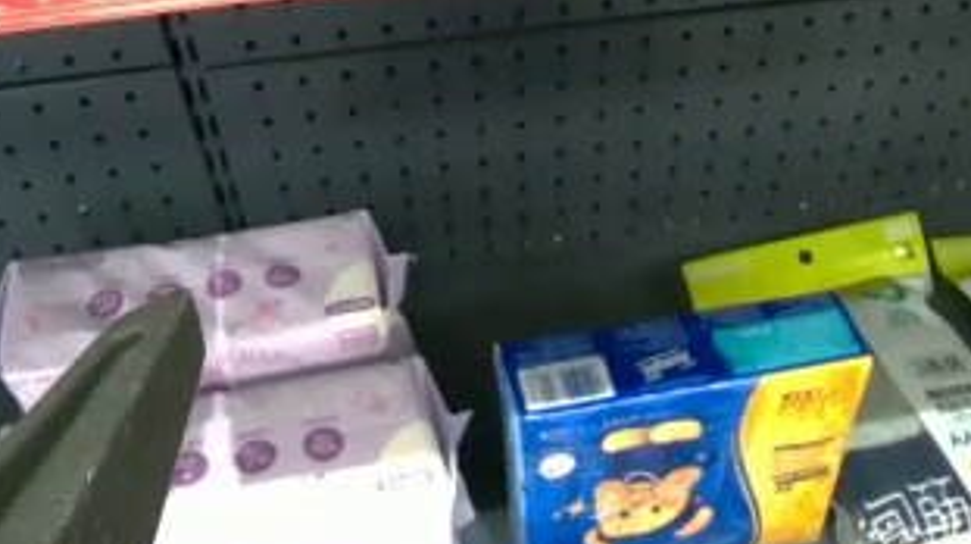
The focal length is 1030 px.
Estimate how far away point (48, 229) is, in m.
0.64
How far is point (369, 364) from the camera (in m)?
0.56
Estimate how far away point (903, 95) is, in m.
0.69
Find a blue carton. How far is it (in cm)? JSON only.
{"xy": [682, 445], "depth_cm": 46.3}
